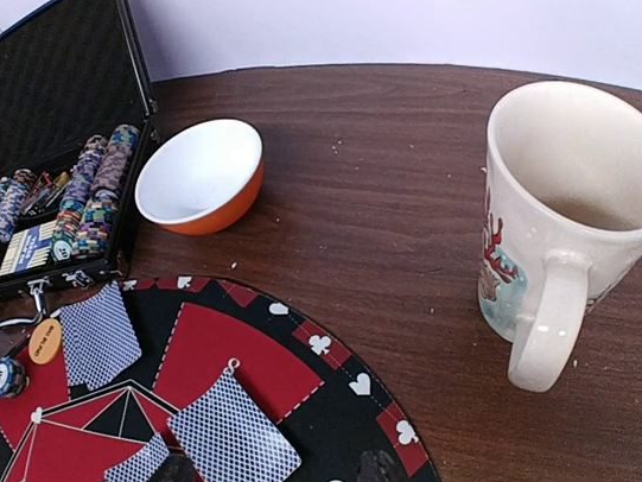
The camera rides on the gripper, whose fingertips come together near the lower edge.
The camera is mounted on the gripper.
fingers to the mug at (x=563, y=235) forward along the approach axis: 50 mm
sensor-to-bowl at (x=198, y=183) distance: 369 mm
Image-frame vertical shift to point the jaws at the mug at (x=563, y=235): up
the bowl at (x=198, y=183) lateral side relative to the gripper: left
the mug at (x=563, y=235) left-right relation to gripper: right
